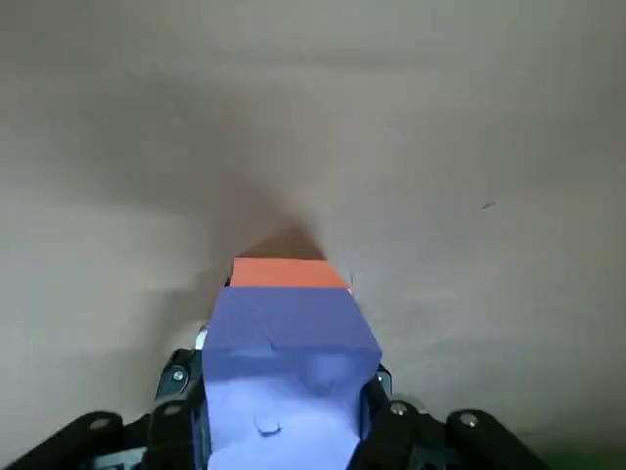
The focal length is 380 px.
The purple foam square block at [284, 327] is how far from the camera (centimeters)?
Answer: roughly 13.6 centimeters
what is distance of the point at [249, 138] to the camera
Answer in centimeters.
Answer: roughly 22.6 centimeters
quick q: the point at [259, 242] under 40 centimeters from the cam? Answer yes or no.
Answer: yes
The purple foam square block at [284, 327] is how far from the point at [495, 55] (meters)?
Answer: roughly 0.218 meters
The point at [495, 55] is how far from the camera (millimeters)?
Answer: roughly 237 millimeters
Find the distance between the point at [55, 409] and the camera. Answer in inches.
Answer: roughly 9.5 inches
